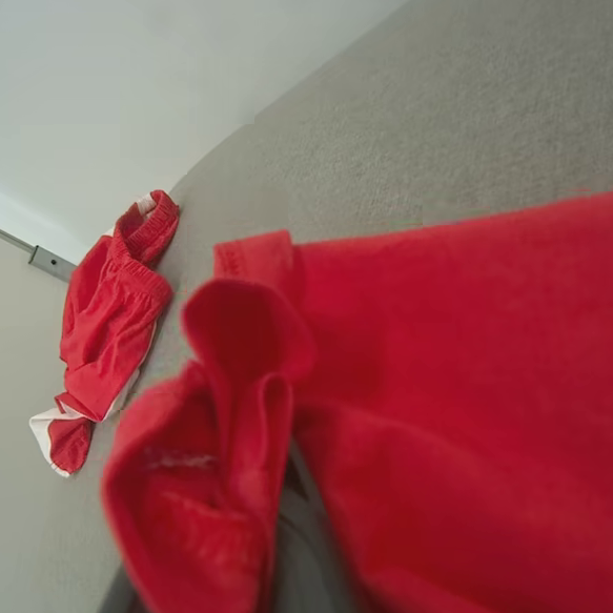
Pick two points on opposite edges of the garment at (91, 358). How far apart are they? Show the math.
Real size: about 25.3 cm
Opposite edges: (49, 461), (160, 191)
Apparent size = sqrt((160 - 49)^2 + (461 - 191)^2) = 292 px
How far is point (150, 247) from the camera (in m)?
0.445
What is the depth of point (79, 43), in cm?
60.0
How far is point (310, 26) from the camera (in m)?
0.485
